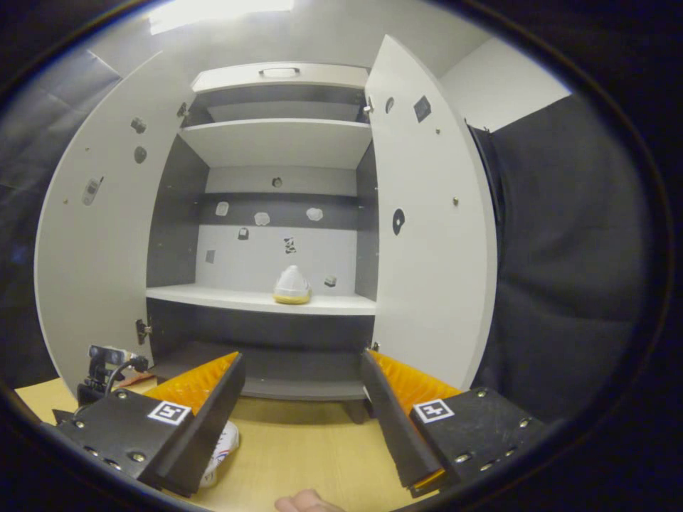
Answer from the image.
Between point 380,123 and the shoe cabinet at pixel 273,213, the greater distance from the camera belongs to the shoe cabinet at pixel 273,213.
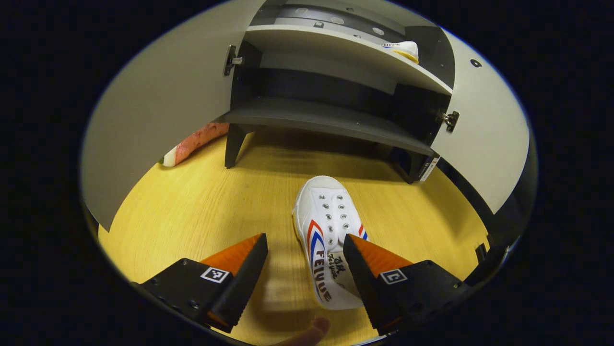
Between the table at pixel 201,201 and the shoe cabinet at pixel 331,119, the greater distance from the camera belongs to the shoe cabinet.
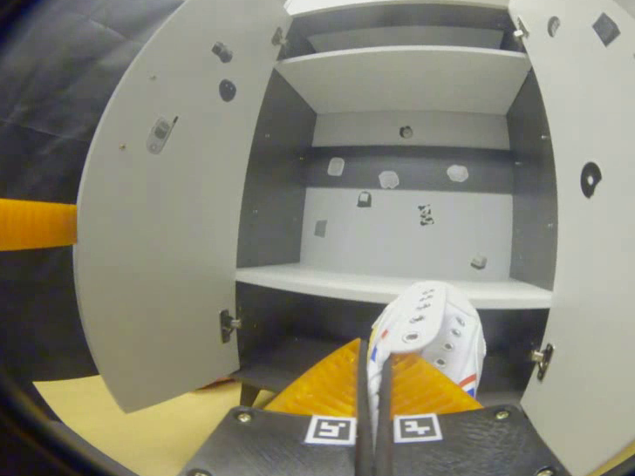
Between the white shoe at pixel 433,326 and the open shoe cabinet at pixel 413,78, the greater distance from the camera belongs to the open shoe cabinet.
